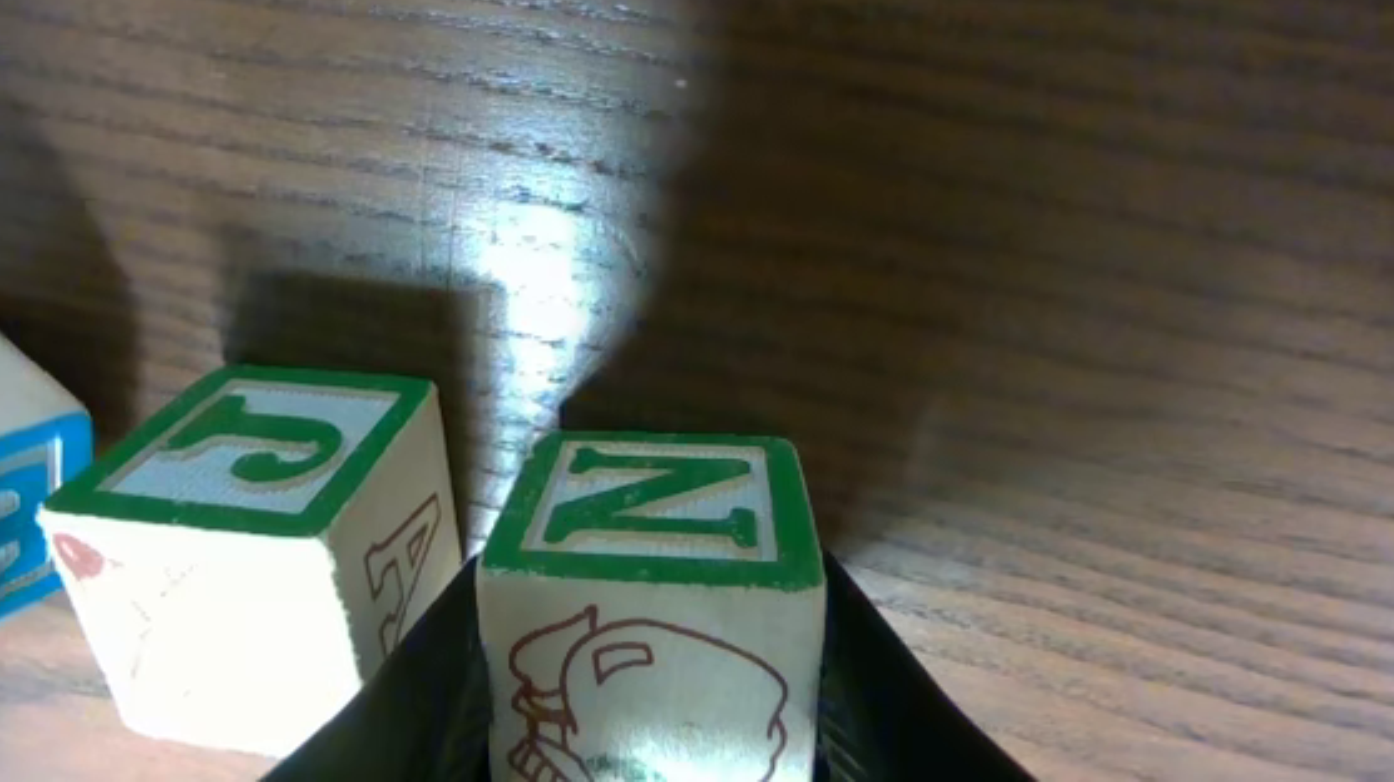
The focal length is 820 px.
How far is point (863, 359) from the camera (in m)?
0.09
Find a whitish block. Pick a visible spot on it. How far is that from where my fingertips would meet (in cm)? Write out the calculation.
Where the fingertips would meet: pixel (637, 626), depth ≈ 9.5 cm
Whitish block: pixel (650, 585), depth ≈ 6.9 cm
Forward = object depth - fingertip depth = 6.9 - 9.5 = -2.6 cm
Right of the fingertips ≈ 0.1 cm
Down from the fingertips ≈ -1.3 cm
Distance = sqrt(forward^2 + right^2 + down^2) = sqrt((-2.6)^2 + 0.1^2 + (-1.3)^2) = 2.9 cm
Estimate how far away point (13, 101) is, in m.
0.09
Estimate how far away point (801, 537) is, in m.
0.07
